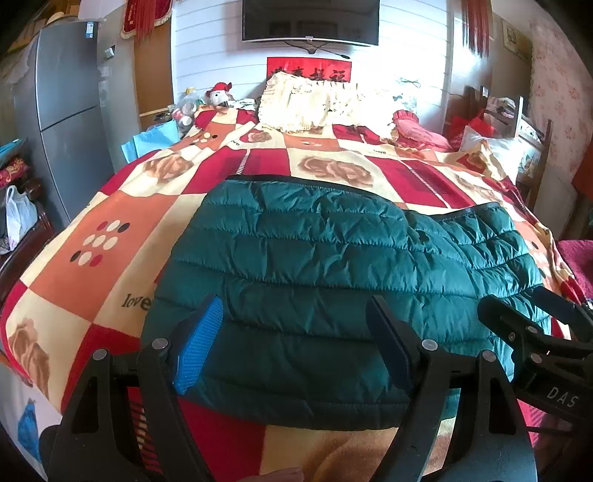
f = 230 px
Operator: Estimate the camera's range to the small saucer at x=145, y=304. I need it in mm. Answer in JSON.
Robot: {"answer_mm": null}
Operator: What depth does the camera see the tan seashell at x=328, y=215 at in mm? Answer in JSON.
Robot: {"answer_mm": null}
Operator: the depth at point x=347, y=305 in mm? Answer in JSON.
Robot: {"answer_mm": 141}
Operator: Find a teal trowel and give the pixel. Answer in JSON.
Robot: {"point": null}
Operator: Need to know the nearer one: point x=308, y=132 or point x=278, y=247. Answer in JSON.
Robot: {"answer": "point x=278, y=247"}
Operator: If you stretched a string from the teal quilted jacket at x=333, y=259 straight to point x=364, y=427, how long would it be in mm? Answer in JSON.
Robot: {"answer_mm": 124}
